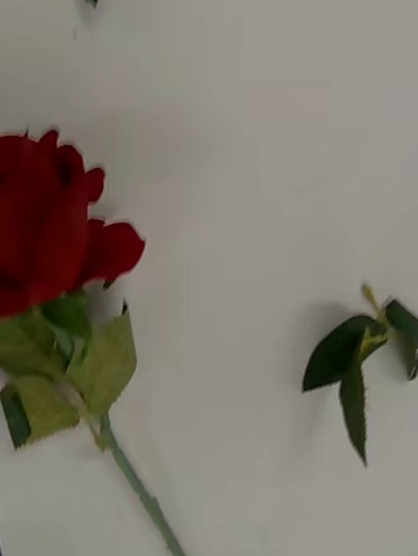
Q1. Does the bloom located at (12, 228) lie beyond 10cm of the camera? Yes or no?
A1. yes

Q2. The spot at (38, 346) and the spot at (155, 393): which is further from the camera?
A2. the spot at (155, 393)

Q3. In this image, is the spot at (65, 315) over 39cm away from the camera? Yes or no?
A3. no

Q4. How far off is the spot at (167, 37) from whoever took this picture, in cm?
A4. 26.0cm

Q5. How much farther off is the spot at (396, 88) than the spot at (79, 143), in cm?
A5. 5.0cm

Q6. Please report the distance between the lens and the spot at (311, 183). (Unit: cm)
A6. 29.3cm

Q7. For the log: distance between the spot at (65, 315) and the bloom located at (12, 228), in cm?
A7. 5.7cm

